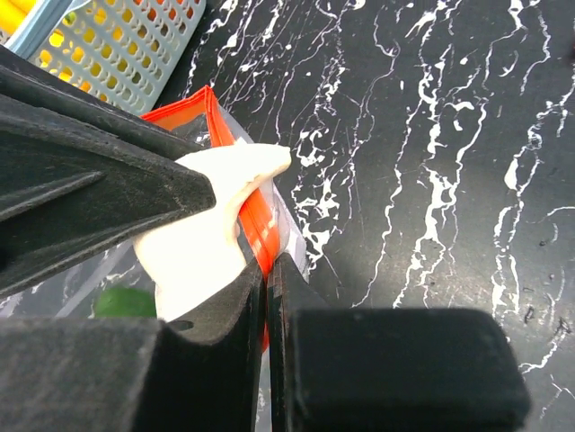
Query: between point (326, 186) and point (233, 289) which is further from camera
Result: point (326, 186)
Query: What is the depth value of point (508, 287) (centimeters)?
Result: 27.5
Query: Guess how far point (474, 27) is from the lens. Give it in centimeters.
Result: 33.8
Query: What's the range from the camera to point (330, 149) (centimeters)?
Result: 35.6
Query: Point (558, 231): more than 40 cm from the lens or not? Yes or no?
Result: No.
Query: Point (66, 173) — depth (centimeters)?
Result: 10.2
